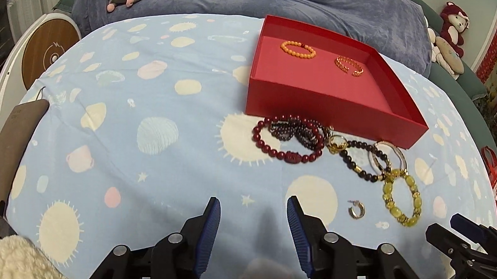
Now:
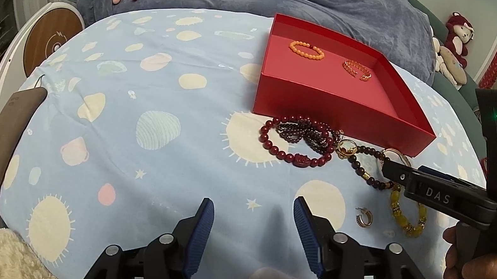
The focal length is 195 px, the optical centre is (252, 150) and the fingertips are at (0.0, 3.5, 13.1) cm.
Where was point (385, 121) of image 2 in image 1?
[377, 116]
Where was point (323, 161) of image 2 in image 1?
[314, 157]
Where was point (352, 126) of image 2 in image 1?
[343, 121]
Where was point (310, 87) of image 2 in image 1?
[300, 88]
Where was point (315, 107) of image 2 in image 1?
[305, 106]
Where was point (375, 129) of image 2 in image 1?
[367, 123]
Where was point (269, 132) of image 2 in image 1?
[261, 132]
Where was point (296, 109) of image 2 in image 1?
[287, 108]
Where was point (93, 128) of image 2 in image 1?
[96, 136]
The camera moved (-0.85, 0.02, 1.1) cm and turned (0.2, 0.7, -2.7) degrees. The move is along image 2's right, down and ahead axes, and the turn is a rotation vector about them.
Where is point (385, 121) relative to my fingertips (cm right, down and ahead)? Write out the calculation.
Match in image 1: (377, 116)
Lens distortion: too large to triangulate
Depth ≈ 17.3 cm
Right of the camera ≈ 14.3 cm
Down from the camera ≈ -3.1 cm
Offset = (right, down, depth) − fingertips = (14.3, -3.1, 17.3) − (0.0, 3.5, 13.1) = (14.3, -6.6, 4.2) cm
Between the fingers? no
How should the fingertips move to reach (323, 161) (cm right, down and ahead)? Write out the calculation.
Match in image 1: (314, 157)
Lens distortion: too large to triangulate
Depth ≈ 17.2 cm
Right of the camera ≈ 6.5 cm
Down from the camera ≈ 1.0 cm
Offset = (right, down, depth) − fingertips = (6.5, 1.0, 17.2) − (0.0, 3.5, 13.1) = (6.5, -2.5, 4.1) cm
Between the fingers? no
